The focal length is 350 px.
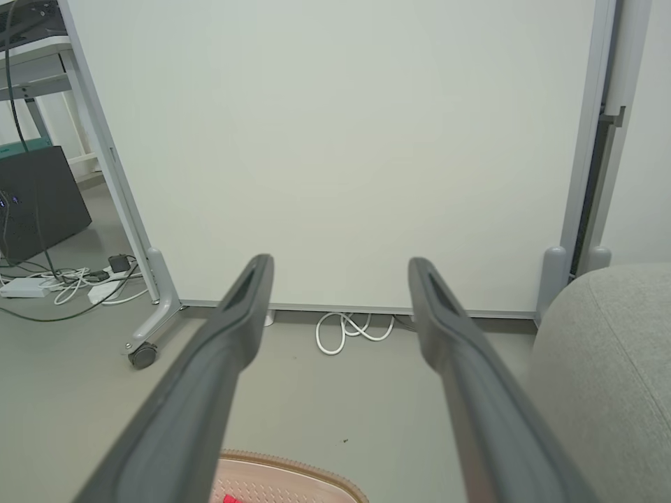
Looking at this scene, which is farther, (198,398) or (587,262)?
(587,262)

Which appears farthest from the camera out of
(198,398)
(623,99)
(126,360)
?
(126,360)

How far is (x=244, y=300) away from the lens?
8.9cm

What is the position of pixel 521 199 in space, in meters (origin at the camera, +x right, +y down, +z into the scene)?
(0.354, -0.099, 0.641)

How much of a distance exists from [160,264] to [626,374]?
38.26 inches

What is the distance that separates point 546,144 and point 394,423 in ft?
1.892

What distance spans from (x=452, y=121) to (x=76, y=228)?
7.160 ft

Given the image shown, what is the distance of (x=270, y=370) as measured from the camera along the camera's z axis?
80.1 cm

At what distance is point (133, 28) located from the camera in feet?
2.173

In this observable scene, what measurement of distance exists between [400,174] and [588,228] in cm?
37.5

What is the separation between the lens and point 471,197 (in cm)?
66.2

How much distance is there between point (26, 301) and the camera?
1257 millimetres

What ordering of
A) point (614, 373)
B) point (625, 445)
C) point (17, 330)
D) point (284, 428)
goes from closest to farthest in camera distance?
point (625, 445) < point (614, 373) < point (284, 428) < point (17, 330)

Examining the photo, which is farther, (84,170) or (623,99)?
(84,170)

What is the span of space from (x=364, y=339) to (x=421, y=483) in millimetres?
355

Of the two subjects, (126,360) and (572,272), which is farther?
(126,360)

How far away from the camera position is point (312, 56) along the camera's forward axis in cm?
61.3

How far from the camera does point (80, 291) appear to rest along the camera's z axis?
1.272 meters

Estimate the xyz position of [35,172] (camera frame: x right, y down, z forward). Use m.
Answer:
(-1.497, -0.396, 1.692)

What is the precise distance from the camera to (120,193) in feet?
2.829

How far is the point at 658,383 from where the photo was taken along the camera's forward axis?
10.20 inches

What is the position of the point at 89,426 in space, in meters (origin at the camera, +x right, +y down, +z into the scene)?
(-0.521, 0.370, 0.718)

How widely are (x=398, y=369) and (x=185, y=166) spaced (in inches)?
25.93
